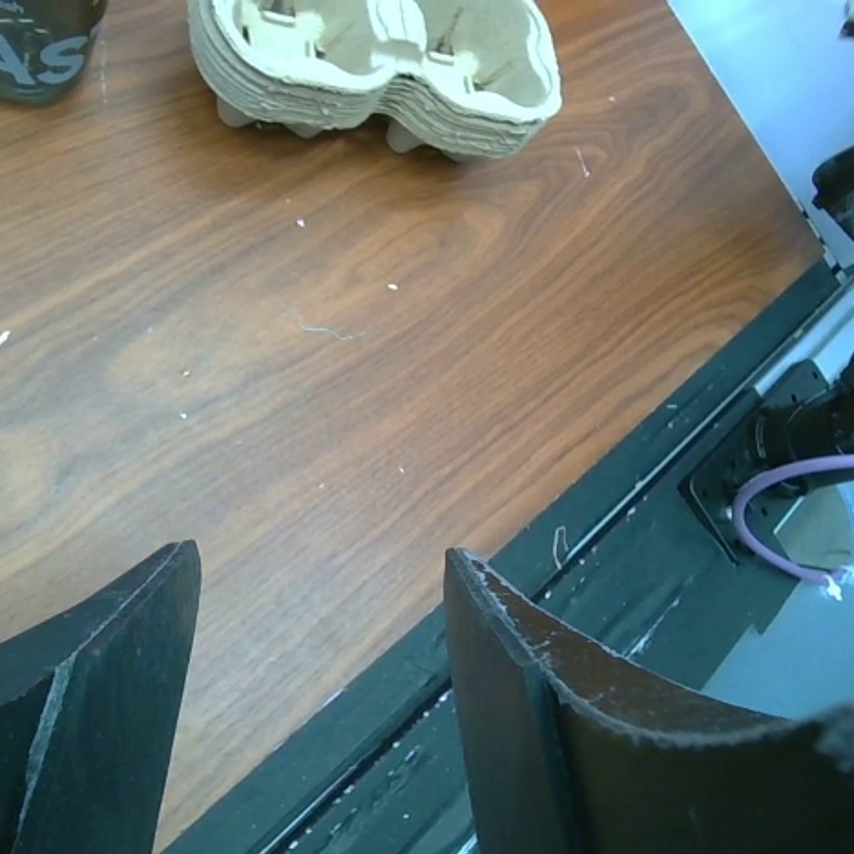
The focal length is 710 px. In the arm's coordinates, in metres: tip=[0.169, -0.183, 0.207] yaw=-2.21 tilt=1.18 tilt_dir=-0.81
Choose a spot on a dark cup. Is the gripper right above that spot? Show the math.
Dark cup: pixel (24, 50)
Where the gripper would land: (166, 617)
Gap right in the image ≈ -0.089 m
Gap up in the image ≈ 0.238 m
Image right, in the arm's axes = (cos(yaw), sin(yaw)) = (cos(-2.21), sin(-2.21)) = (-0.597, -0.803)
Image up, in the arm's axes = (-sin(yaw), cos(yaw)) = (0.803, -0.597)
Move = gap right × image right + gap up × image up = -0.089 × (-0.597, -0.803) + 0.238 × (0.803, -0.597) = (0.244, -0.071) m
Goal = tip + move = (0.169, -0.183) + (0.244, -0.071) = (0.413, -0.254) m
Distance to move = √(0.244² + (-0.071)²) = 0.254 m
Lined up (within 0.02 m)? 0.254 ≥ 0.02, so no
